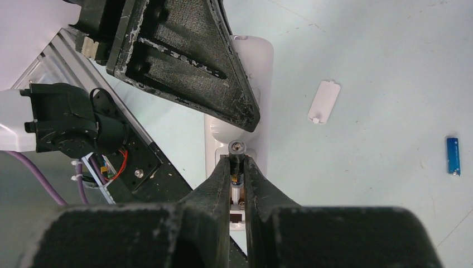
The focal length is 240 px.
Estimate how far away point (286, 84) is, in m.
0.36
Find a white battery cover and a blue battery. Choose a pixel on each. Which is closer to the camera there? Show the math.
White battery cover: pixel (323, 102), depth ~ 33.5 cm
Blue battery: pixel (453, 156), depth ~ 27.5 cm
Compare the depths: 27.5 < 33.5
Answer: blue battery
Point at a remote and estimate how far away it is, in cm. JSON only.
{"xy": [262, 84], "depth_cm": 14.8}
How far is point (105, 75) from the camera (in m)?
0.47
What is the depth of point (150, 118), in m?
0.42
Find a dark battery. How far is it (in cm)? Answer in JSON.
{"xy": [236, 149], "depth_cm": 14.7}
